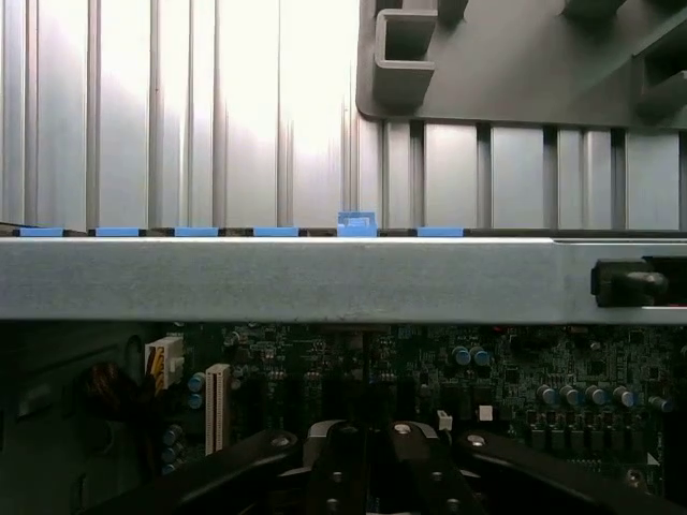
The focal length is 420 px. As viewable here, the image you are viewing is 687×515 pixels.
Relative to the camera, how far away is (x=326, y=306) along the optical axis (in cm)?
8.3

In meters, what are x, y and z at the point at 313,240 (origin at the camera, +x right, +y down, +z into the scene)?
(-0.006, -0.004, 0.083)

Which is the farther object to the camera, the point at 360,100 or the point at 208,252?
the point at 360,100

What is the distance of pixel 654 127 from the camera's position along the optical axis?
0.808 ft

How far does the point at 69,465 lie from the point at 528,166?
0.898ft

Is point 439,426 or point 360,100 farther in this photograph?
point 360,100

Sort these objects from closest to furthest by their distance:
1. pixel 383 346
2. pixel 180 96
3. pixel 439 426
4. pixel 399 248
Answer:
1. pixel 399 248
2. pixel 439 426
3. pixel 383 346
4. pixel 180 96

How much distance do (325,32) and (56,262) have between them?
22.5 centimetres

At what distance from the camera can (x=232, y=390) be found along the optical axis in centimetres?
23.2

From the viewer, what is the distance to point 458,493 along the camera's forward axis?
7.8 cm

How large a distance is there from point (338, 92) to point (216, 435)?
0.207 m

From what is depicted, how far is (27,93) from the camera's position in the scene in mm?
254

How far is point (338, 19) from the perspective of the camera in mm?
255

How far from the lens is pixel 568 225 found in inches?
9.71

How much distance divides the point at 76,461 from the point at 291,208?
6.32 inches

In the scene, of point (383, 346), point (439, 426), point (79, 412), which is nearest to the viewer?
point (79, 412)

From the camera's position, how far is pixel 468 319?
0.271 ft

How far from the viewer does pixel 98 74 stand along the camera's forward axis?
255 millimetres

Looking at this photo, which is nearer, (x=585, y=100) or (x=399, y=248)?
(x=399, y=248)

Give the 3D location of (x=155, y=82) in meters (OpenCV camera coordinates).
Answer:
(-0.114, -0.110, 0.255)

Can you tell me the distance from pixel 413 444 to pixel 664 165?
24.8 centimetres

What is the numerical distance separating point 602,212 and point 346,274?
0.225 m

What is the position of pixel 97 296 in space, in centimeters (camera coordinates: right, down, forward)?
(-4.9, 0.7, 8.5)
